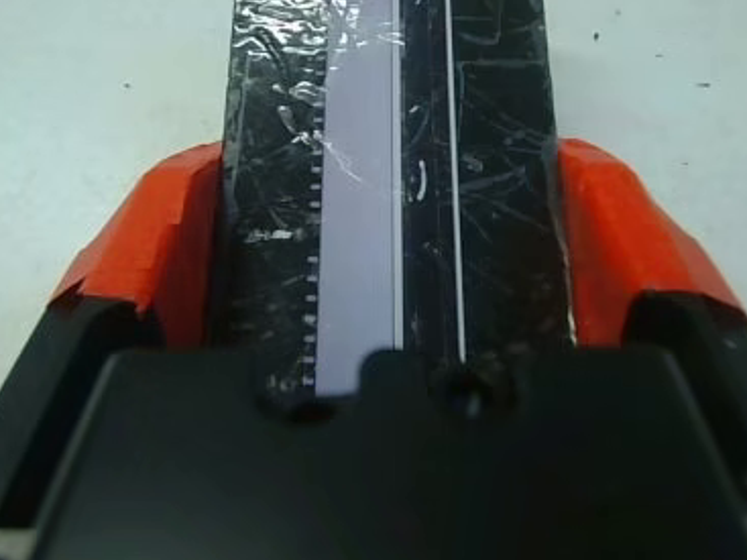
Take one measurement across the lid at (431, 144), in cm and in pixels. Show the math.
Actual size: about 6.2 cm
Endpoints: (224, 152), (556, 140)
Apparent size = sqrt((556 - 224)^2 + (152 - 140)^2) = 332 px
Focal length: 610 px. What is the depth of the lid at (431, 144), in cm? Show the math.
Distance from the camera = focal length * actual size / apparent size = 610 * 6.2 / 332 = 11.4 cm
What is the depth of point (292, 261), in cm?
10.6
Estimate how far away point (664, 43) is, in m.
0.190
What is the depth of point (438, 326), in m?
0.101
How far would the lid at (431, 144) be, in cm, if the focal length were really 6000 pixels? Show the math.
Distance from the camera = focal length * actual size / apparent size = 6000 * 6.2 / 332 = 112.0 cm
